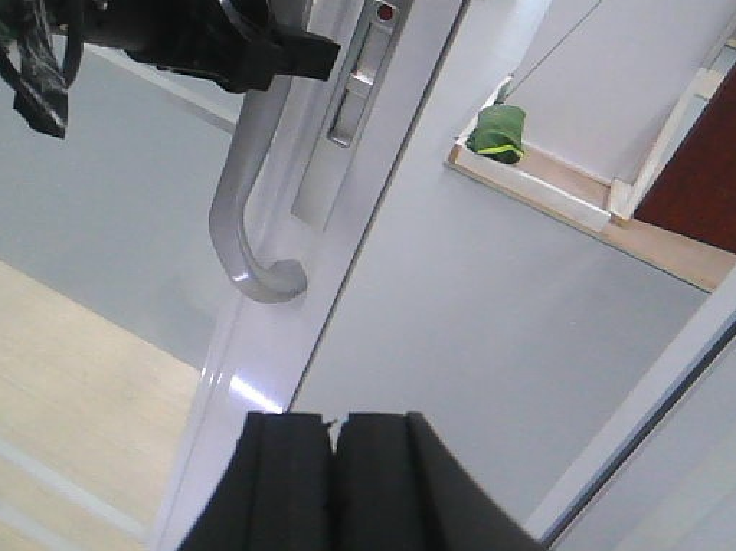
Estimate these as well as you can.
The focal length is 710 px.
Q1. Depth of pixel (179, 502) from the viewer? In cm, please.
A1. About 68.2 cm from the camera.

Q2. farther from camera: pixel (235, 314) than pixel (346, 13)? Write 1 for yes and 0 for no.
A2. 1

Q3. In the actual world, pixel (179, 502) is how far from pixel (445, 7)? In cm, please.
A3. I'd say 51.9 cm.

Q4. Checking: how far is pixel (548, 308) from pixel (346, 13)? In cm, please.
A4. Somewhere around 182.9 cm.

Q5. What depth does the camera see pixel (370, 140) at? In cm, please.
A5. Maybe 43.9 cm.

Q6. I'm trying to tell which is farther from the camera, pixel (445, 7) or pixel (548, 308).
A6. Pixel (548, 308) sits farther back.

